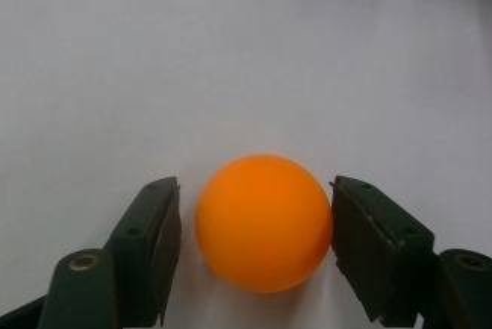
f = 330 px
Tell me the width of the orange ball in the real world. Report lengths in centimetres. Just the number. 3.5
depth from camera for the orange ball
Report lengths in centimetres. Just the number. 8.6
